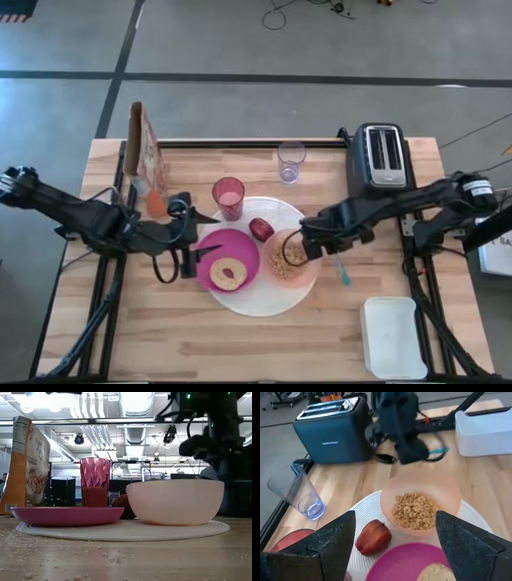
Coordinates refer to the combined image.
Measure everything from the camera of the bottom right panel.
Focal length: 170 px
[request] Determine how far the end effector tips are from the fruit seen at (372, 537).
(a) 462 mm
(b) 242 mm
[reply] (b)
